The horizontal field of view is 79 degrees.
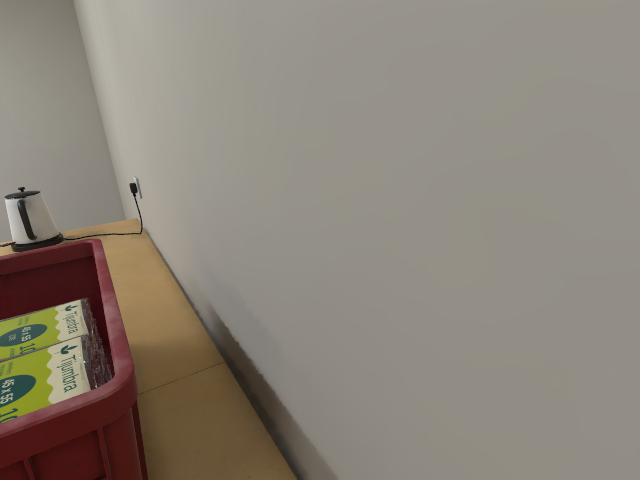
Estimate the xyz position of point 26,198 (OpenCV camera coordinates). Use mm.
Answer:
(-1146, -162, 1510)

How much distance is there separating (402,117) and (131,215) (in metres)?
2.593

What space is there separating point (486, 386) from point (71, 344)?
0.474 m

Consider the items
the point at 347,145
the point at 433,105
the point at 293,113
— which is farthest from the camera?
the point at 293,113

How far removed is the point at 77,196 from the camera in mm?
3036

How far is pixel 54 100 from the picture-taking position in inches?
111.02

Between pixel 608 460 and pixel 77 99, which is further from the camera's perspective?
pixel 77 99

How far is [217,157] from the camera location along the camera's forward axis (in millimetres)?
527

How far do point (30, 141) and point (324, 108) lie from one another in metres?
3.351

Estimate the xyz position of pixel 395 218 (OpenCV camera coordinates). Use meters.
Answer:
(0.045, -0.013, 0.233)

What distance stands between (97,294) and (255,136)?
2.022ft

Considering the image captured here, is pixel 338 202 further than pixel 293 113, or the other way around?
pixel 293 113

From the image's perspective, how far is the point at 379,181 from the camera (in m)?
0.238

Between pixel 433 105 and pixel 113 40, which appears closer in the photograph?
pixel 433 105

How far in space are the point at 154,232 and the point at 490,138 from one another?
4.872 ft

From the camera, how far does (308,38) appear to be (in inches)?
10.64

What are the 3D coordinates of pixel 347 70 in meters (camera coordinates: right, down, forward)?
(0.017, -0.105, 0.241)

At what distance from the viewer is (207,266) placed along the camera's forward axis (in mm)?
751

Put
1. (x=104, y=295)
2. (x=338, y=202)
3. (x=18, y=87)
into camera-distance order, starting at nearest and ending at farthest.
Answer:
1. (x=338, y=202)
2. (x=104, y=295)
3. (x=18, y=87)

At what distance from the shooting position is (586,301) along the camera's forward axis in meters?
0.147

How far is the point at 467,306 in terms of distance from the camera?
7.84 inches

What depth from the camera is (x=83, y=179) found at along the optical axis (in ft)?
9.939

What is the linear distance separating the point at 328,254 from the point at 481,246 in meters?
0.150
